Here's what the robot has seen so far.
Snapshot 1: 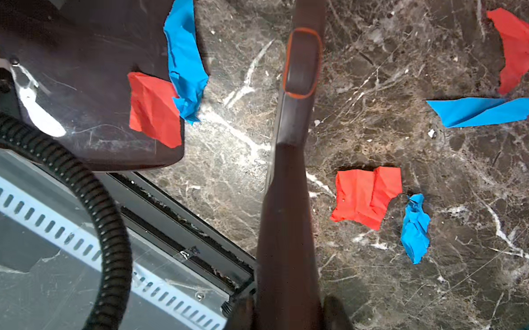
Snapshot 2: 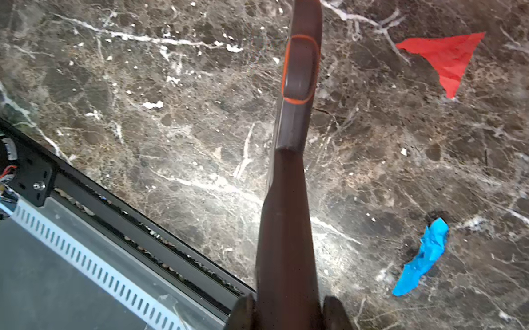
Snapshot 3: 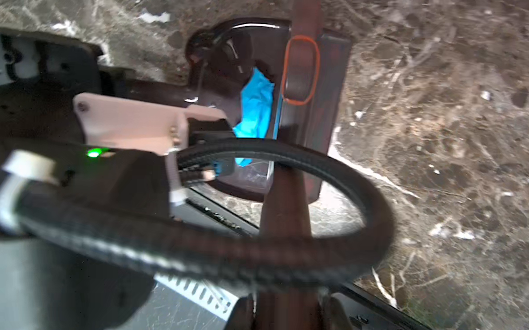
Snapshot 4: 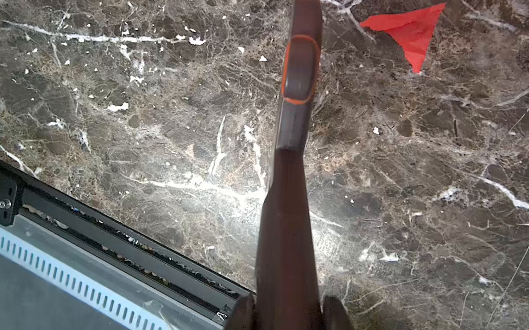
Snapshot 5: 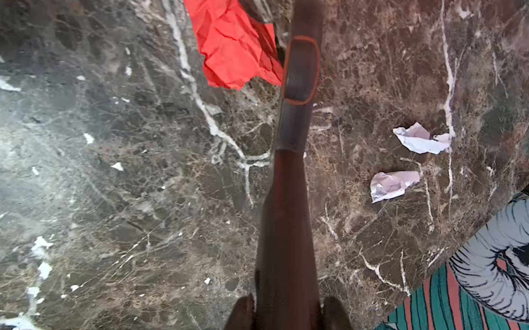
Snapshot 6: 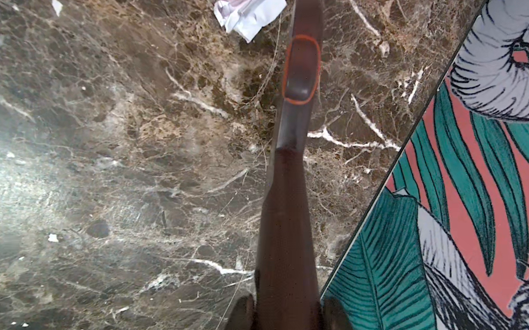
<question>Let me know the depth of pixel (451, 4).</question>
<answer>approximately 30.6 cm</answer>
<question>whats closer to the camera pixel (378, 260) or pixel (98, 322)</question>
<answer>pixel (98, 322)</answer>
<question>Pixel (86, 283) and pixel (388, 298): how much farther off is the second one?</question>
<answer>approximately 14.0 cm</answer>
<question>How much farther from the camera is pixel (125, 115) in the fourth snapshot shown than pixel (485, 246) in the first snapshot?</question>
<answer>6.0 cm</answer>
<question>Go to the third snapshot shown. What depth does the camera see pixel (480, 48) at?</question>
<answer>approximately 24.8 cm</answer>
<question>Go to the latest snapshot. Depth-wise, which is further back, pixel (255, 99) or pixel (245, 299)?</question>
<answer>pixel (255, 99)</answer>
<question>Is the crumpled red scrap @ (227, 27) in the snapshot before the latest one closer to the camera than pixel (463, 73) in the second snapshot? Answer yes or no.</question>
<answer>yes</answer>
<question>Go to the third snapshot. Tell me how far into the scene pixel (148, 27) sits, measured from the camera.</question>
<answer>approximately 30.4 cm</answer>
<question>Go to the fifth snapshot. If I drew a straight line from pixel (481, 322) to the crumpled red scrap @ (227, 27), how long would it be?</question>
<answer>approximately 58.0 cm</answer>
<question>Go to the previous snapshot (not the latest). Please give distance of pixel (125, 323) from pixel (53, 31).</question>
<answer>approximately 25.0 cm</answer>
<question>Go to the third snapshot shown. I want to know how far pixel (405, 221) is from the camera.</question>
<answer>approximately 31.0 cm</answer>
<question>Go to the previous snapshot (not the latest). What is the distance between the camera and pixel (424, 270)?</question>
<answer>approximately 48.5 cm</answer>
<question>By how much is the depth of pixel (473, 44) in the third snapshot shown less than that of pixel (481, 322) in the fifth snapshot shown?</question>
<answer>23.7 cm</answer>
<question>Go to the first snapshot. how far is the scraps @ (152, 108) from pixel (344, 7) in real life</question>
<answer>approximately 19.1 cm</answer>
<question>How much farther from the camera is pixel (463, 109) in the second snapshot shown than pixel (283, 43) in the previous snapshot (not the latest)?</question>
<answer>5.1 cm</answer>
